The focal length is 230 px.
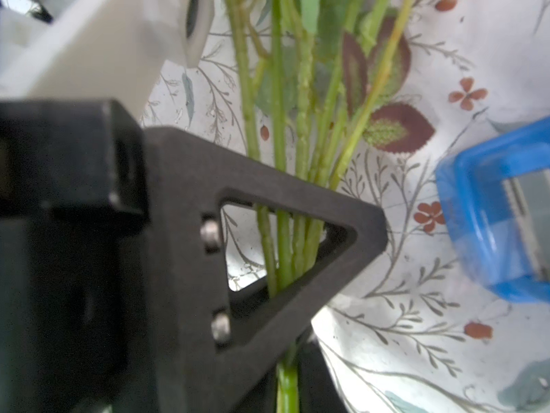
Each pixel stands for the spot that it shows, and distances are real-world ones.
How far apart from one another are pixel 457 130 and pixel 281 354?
10.7 centimetres

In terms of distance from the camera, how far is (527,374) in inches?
3.35

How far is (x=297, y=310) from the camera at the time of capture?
67 mm

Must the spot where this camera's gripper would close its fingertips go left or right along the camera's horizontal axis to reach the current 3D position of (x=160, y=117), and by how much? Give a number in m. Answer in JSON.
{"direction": "left", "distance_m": 0.089}

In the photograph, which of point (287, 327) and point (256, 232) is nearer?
point (287, 327)

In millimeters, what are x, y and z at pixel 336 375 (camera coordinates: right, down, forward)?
(32, 80, 118)

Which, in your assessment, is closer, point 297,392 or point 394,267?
point 297,392

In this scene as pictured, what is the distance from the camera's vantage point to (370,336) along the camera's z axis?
0.361 ft

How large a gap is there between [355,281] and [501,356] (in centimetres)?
6.0

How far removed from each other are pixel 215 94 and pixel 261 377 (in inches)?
5.70

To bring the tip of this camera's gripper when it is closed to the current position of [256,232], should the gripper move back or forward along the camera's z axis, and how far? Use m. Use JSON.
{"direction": "forward", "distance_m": 0.041}

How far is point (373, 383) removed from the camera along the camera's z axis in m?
0.110

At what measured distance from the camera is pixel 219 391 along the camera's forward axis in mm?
52

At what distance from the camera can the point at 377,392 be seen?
109 mm

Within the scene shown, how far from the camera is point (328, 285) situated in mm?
74

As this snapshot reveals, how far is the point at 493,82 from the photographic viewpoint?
0.291ft

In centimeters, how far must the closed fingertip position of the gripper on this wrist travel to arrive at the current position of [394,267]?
5.6

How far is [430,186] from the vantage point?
3.89 inches

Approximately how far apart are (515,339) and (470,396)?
0.029 metres

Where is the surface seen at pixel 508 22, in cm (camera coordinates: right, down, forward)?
(9.5, -6.9, 8.6)

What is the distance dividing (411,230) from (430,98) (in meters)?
0.056

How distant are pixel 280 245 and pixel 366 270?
0.054 meters

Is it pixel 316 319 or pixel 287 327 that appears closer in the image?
pixel 287 327

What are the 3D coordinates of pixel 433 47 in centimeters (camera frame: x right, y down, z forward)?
(7.1, -6.6, 9.8)

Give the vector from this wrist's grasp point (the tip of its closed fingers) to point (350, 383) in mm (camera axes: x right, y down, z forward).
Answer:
(32, 33, 18)
